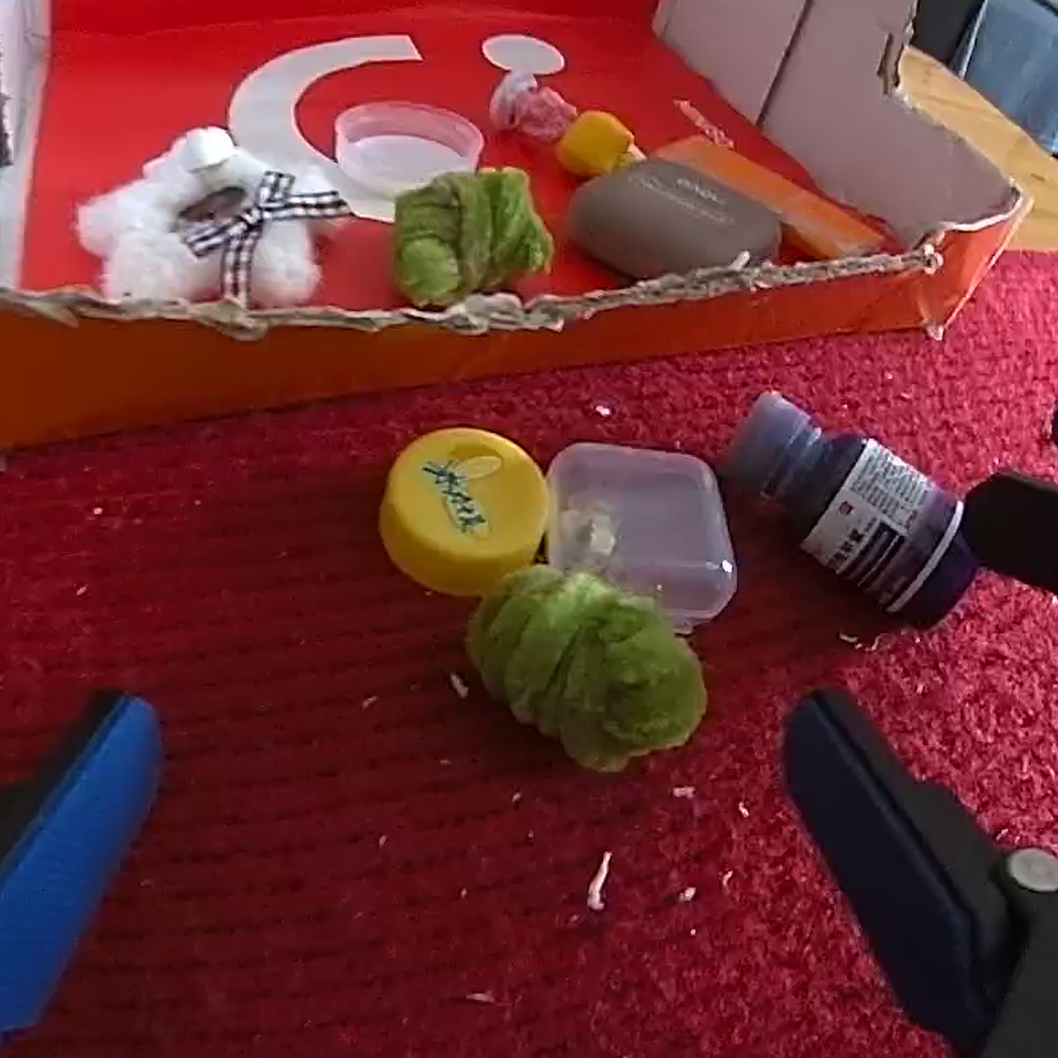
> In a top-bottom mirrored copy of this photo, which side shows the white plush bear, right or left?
left
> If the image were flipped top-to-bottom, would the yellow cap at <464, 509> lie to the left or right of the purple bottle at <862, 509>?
left
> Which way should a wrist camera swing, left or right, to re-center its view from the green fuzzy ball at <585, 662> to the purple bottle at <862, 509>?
right
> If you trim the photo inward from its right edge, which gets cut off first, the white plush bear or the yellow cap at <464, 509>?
the yellow cap
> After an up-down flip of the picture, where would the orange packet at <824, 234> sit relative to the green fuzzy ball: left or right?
right
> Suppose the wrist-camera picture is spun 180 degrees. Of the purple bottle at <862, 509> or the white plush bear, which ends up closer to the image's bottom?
the white plush bear
